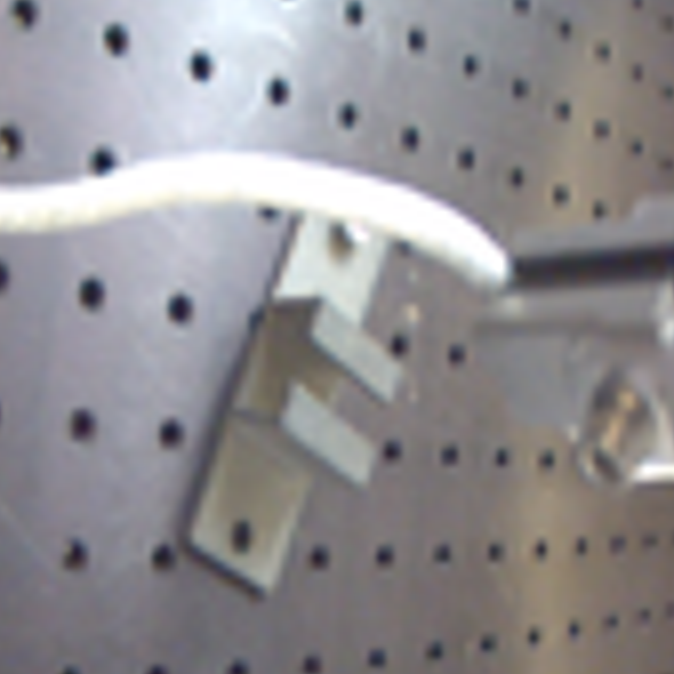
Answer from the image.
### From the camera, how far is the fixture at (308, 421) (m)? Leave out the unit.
0.207

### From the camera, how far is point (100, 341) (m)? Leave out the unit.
0.205

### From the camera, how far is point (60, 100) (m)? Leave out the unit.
0.198

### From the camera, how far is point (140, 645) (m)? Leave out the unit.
0.212

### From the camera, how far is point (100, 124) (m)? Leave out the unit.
0.204

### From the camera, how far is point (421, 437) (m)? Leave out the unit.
0.268

